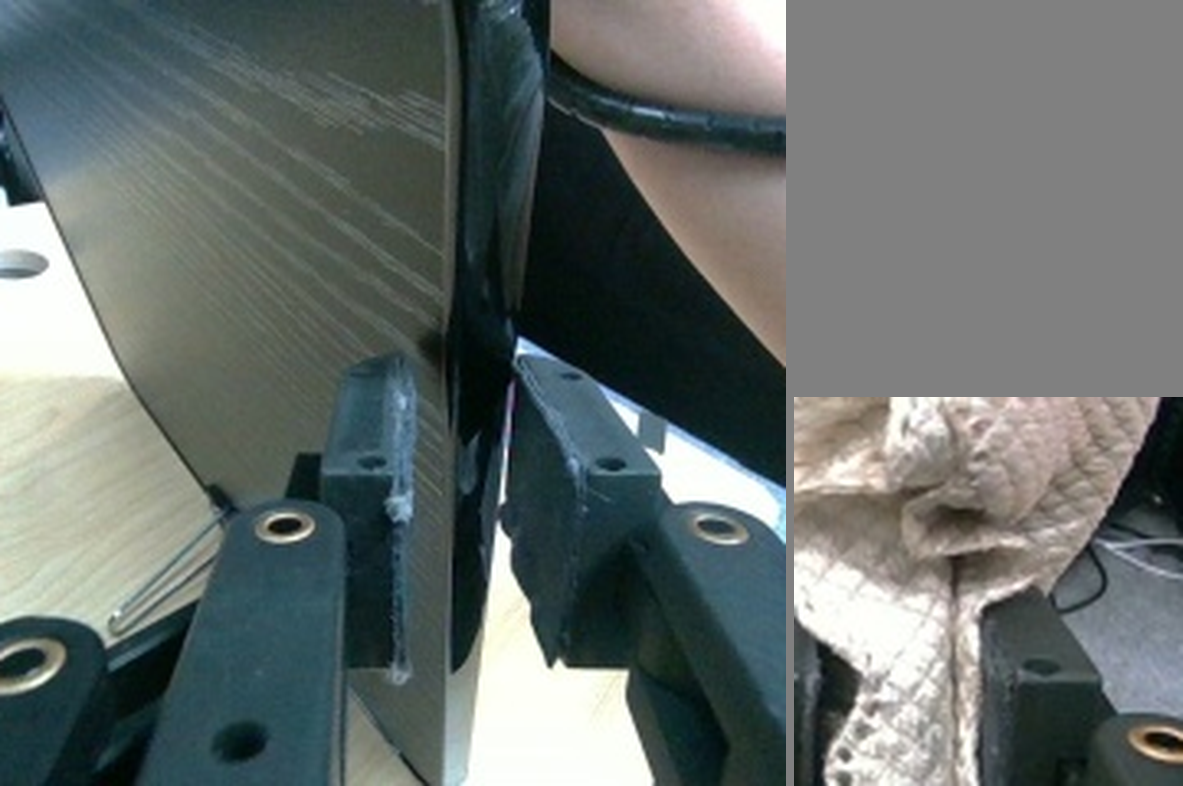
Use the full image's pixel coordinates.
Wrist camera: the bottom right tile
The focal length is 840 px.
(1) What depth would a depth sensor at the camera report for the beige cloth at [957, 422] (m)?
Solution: 0.077 m
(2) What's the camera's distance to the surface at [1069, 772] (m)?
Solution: 0.081 m
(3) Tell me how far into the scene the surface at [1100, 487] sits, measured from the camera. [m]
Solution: 0.095 m
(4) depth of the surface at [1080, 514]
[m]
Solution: 0.095 m
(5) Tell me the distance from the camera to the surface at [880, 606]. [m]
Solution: 0.086 m
